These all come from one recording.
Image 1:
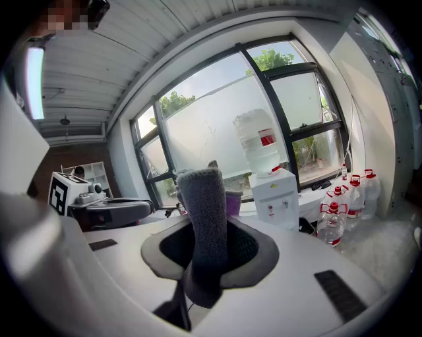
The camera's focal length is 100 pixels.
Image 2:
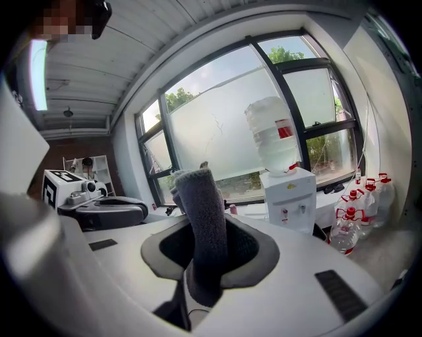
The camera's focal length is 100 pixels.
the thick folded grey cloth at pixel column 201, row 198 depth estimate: 72 mm
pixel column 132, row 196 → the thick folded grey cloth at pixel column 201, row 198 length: 2715 mm
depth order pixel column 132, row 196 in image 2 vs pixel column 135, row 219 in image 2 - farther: pixel column 132, row 196 in image 2
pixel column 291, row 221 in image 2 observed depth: 496 mm
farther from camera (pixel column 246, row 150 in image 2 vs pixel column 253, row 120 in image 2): pixel column 246, row 150 in image 2
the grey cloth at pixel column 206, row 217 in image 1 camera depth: 70 mm
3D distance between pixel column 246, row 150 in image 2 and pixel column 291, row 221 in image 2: 870 mm
